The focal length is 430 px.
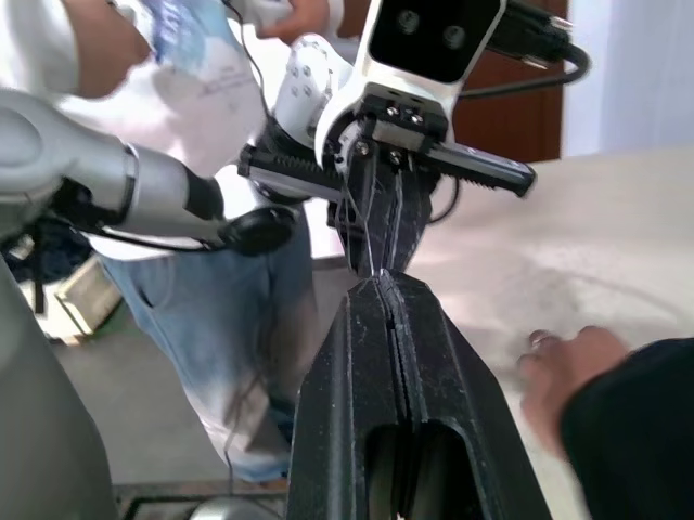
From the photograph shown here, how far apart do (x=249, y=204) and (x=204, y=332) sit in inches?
15.08

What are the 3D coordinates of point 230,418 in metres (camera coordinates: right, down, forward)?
(-0.209, 0.296, 0.799)

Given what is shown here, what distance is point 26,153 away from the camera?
229mm

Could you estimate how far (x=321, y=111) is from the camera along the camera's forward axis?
0.897 ft

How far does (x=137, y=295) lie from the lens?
588 millimetres

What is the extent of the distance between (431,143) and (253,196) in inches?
7.77

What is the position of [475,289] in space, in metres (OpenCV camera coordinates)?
(0.136, 0.030, 0.439)

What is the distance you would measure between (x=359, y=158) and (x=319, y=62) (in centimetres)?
12.0

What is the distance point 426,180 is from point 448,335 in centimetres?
11.2

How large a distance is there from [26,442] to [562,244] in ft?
1.633

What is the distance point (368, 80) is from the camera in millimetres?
181

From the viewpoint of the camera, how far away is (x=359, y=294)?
0.083 metres

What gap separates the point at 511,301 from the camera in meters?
0.410

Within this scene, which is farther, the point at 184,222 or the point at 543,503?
the point at 184,222

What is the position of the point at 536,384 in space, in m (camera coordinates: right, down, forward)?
(0.132, 0.084, 0.291)

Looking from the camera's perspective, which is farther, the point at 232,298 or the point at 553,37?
the point at 232,298

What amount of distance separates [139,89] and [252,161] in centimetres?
37.5

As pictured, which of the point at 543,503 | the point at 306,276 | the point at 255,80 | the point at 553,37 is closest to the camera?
the point at 543,503

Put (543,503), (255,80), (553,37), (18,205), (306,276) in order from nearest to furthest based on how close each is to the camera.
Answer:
(543,503) < (553,37) < (18,205) < (255,80) < (306,276)

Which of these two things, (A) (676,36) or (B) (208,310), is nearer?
(B) (208,310)

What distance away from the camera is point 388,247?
13.5cm

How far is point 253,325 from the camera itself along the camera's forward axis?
2.380ft

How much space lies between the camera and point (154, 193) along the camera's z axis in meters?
0.286
